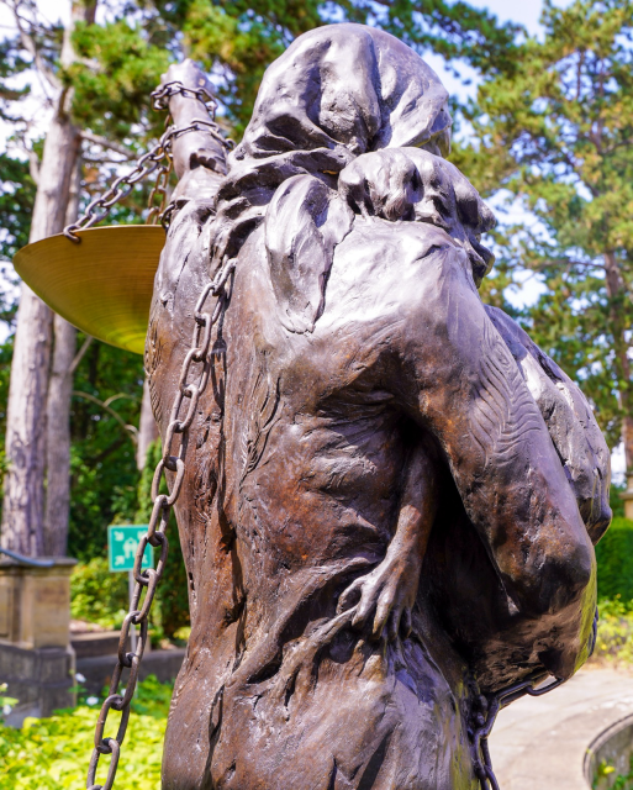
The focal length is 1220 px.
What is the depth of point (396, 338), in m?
1.514
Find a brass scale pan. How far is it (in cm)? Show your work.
Pixel: (98, 279)
Edge pixels: (15, 257), (151, 294)
Size in the image = sqrt((151 - 15)^2 + (294 - 257)^2) = 141 px
Actual size: about 25.0 cm
Distance = focal length * actual size / size in the image = 1220 * 25.0 / 141 = 216.3 cm
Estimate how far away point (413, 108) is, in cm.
173.0
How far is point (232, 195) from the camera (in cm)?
174.5
